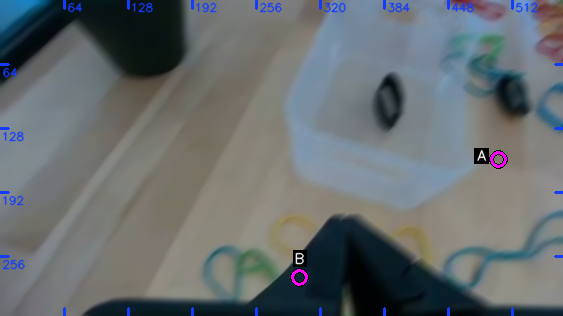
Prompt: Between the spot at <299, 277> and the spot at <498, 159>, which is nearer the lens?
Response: spot at <299, 277>

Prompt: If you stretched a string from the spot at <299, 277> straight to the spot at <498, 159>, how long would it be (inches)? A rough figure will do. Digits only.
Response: 13

